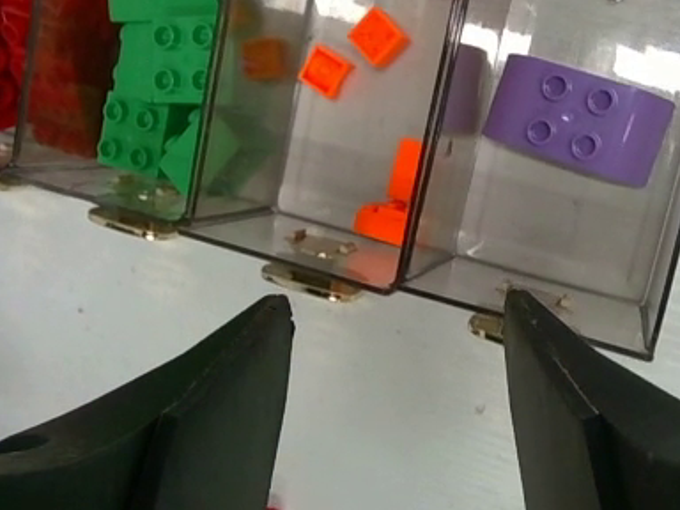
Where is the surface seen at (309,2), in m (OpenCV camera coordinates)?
(-0.012, -0.101, 0.278)

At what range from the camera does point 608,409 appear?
8.1 centimetres

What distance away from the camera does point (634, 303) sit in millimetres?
249

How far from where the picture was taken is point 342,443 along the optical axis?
305 mm

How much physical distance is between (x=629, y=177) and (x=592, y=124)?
0.074ft

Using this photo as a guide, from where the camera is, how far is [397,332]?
0.288 metres

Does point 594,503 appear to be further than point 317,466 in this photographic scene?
No

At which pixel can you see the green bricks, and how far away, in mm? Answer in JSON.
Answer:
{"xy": [162, 18], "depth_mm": 268}

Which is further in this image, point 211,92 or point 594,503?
point 211,92

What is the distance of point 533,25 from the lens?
0.249m

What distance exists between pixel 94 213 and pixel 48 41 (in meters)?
0.068

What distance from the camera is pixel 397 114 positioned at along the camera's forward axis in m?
0.274

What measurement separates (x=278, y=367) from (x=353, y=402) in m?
0.172

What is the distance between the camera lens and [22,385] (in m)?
0.373

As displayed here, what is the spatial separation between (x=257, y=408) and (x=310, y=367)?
189 mm

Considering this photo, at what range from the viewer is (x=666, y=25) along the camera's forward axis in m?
0.231

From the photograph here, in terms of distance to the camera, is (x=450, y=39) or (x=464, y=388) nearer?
(x=450, y=39)

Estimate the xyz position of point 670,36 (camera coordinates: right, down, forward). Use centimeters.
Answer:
(11.6, -7.7, 23.1)

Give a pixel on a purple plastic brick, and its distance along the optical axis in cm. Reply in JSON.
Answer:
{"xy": [578, 119], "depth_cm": 22.7}
